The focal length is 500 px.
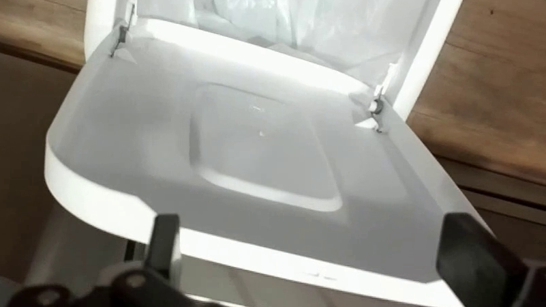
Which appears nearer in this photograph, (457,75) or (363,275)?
(363,275)

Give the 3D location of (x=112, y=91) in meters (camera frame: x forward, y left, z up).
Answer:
(0.355, 0.116, 0.045)

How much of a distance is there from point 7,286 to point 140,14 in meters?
0.290

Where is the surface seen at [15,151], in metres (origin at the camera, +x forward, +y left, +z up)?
(0.543, 0.293, 0.002)

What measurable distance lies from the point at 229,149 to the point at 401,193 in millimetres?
135

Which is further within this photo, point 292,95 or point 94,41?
point 292,95

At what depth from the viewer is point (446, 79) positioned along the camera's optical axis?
113.2 cm

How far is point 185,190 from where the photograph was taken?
0.286 metres

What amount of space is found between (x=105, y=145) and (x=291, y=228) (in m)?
0.121

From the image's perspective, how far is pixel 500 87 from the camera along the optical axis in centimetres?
115.7

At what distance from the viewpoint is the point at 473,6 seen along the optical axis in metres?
1.091

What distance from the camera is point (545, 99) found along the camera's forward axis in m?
1.183

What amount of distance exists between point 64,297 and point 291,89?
407 mm

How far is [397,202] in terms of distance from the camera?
36.7 cm

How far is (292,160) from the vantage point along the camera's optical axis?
0.369 meters

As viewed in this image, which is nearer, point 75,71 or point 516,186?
point 75,71

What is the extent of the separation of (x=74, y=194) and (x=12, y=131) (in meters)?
0.404

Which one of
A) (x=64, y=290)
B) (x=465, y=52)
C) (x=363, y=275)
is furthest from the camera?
(x=465, y=52)

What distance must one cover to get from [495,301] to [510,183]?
1.130 metres

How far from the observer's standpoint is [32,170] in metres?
0.518

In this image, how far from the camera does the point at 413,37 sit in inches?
19.53

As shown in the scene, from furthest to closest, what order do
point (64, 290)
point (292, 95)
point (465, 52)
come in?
point (465, 52) → point (292, 95) → point (64, 290)

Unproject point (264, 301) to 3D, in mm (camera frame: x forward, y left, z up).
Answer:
(393, 7, -118)
